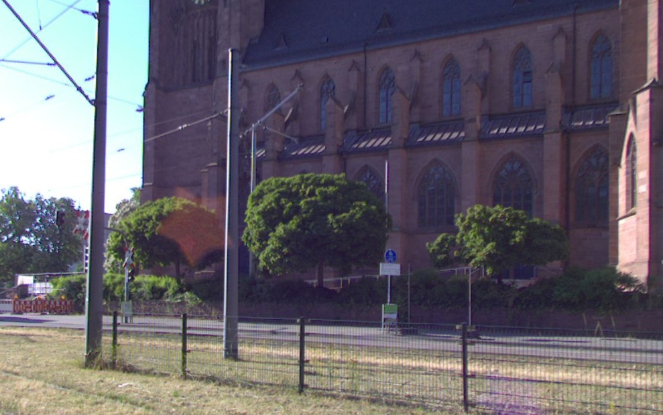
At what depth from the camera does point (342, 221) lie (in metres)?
33.6

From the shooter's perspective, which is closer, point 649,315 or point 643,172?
point 649,315

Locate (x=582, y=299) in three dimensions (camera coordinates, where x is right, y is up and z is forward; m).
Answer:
(10.30, -3.76, 28.54)

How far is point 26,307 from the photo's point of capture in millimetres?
47838

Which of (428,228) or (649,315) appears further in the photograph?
(428,228)

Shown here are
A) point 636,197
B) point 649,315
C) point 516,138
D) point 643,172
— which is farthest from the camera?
point 516,138

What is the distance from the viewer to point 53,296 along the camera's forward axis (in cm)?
5019

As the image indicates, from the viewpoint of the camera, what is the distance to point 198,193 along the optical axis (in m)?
61.4

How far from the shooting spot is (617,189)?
3916cm

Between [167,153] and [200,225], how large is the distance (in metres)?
22.8

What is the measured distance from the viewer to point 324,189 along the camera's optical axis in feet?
119

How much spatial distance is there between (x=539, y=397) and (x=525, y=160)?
36760mm

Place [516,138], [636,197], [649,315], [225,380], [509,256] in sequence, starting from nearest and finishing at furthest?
[225,380], [649,315], [509,256], [636,197], [516,138]

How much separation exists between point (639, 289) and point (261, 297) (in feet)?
63.9

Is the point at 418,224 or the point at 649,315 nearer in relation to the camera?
the point at 649,315

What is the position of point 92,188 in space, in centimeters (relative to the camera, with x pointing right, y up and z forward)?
(-485, 39, 1327)

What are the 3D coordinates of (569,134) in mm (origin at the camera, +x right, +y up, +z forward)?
(14683, 4282, 44134)

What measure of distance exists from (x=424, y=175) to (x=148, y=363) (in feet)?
119

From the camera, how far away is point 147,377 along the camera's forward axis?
11.0 meters

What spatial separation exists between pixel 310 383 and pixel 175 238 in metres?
31.1

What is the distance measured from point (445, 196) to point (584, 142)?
9018mm

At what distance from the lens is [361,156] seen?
49.6 m

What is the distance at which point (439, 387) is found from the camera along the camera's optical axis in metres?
10.8
